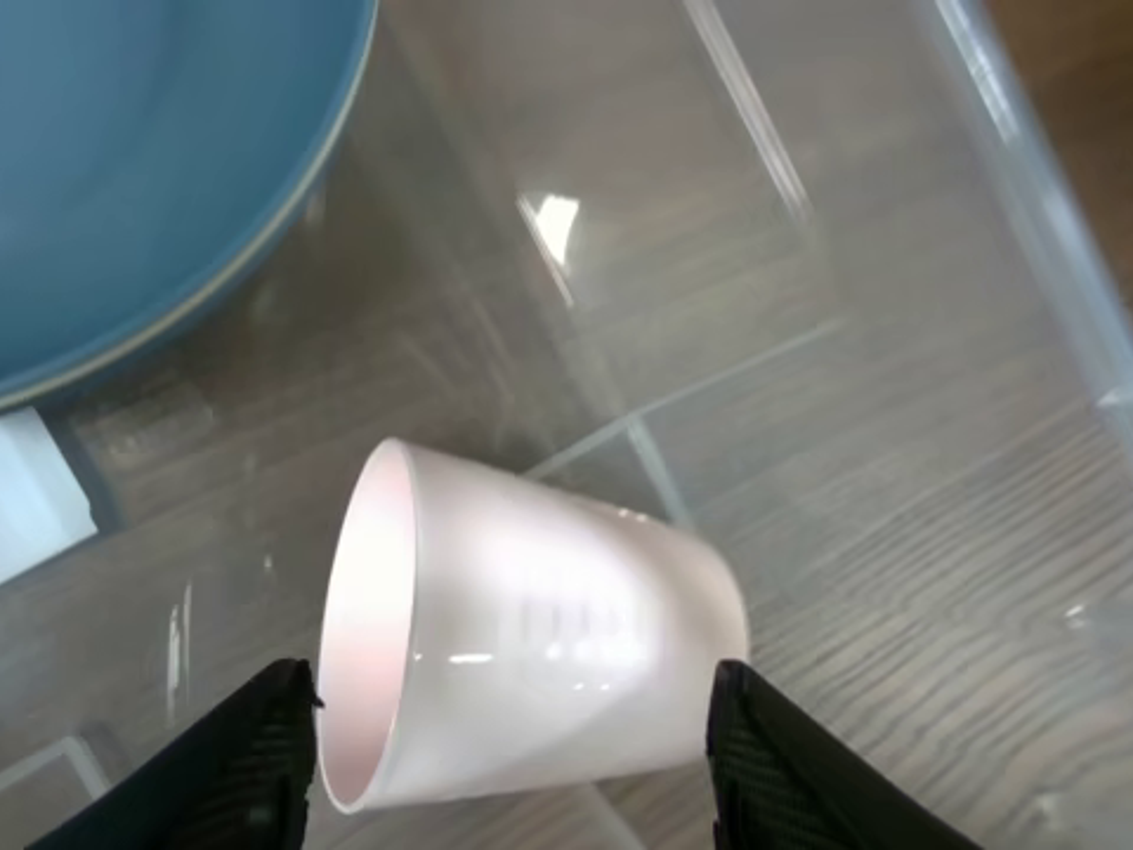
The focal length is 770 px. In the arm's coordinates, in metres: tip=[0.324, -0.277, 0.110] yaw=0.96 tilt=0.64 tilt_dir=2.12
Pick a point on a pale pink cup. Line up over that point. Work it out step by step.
Pale pink cup: at (539, 615)
Where the gripper would land: (452, 654)
Gap right in the picture ≈ 0.017 m
Gap up in the picture ≈ 0.006 m
Picture right, in the arm's axes = (cos(yaw), sin(yaw)) = (cos(0.96), sin(0.96)) = (0.574, 0.819)
Picture up, in the arm's axes = (-sin(yaw), cos(yaw)) = (-0.819, 0.574)
Move = gap right * picture right + gap up * picture up = 0.017 * (0.574, 0.819) + 0.006 * (-0.819, 0.574) = (0.005, 0.017) m
Goal = tip + move = (0.324, -0.277) + (0.005, 0.017) = (0.329, -0.260) m
Length of the move = sqrt(0.005^2 + 0.017^2) = 0.018 m
Lined up already (within 0.02 m)? 0.018 < 0.02, so yes
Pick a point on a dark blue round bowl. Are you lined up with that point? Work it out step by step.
Dark blue round bowl: at (46, 157)
Where the gripper would land: (452, 654)
Gap right in the picture ≈ -0.084 m
Gap up in the picture ≈ 0.103 m
Picture right, in the arm's axes = (cos(yaw), sin(yaw)) = (cos(0.96), sin(0.96)) = (0.574, 0.819)
Picture up, in the arm's axes = (-sin(yaw), cos(yaw)) = (-0.819, 0.574)
Move = gap right * picture right + gap up * picture up = -0.084 * (0.574, 0.819) + 0.103 * (-0.819, 0.574) = (-0.133, -0.010) m
Goal = tip + move = (0.324, -0.277) + (-0.133, -0.010) = (0.191, -0.287) m
Length of the move = sqrt((-0.133)^2 + (-0.010)^2) = 0.133 m
Lined up (within 0.02 m)? 0.133 >= 0.02, so no
